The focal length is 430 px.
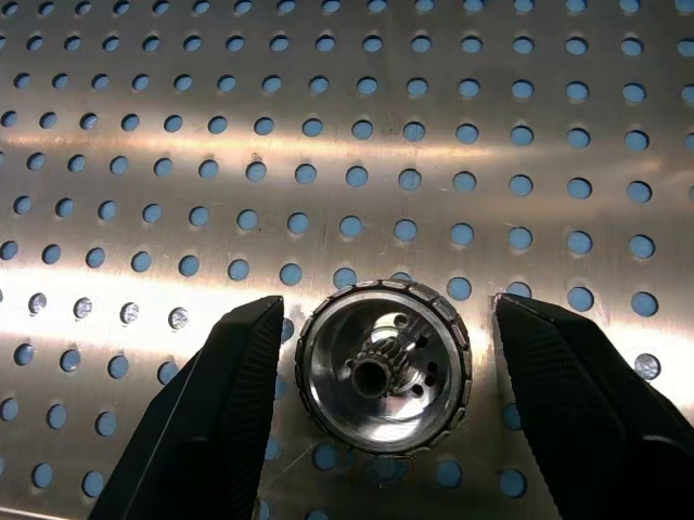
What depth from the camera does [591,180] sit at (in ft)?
0.408

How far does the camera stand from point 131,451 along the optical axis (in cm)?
6.2

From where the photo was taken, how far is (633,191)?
122 millimetres

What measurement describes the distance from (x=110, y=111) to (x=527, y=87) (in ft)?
0.471

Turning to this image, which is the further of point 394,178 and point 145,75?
point 145,75

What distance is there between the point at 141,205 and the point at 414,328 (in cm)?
9.7

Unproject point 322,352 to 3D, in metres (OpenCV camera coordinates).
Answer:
(-0.005, 0.022, 0.102)

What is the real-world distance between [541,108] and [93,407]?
161 millimetres

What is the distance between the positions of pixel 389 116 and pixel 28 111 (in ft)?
0.437

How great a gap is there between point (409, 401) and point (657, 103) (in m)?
0.119

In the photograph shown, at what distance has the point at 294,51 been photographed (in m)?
0.149

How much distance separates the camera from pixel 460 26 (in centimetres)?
14.5

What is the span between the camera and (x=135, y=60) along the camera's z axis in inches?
6.22

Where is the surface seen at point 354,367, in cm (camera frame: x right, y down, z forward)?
(0.3, 2.5, 9.8)

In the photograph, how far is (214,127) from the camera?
0.483 ft

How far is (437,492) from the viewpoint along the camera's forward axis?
0.105 m

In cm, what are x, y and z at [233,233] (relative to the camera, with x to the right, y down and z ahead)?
(-3.3, -0.8, 13.3)

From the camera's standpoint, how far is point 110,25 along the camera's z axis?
0.165 meters

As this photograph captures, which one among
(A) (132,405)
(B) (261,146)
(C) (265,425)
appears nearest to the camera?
(C) (265,425)

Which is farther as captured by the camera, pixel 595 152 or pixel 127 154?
pixel 127 154

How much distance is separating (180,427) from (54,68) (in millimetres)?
165

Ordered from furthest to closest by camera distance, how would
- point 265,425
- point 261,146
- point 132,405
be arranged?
point 261,146, point 132,405, point 265,425
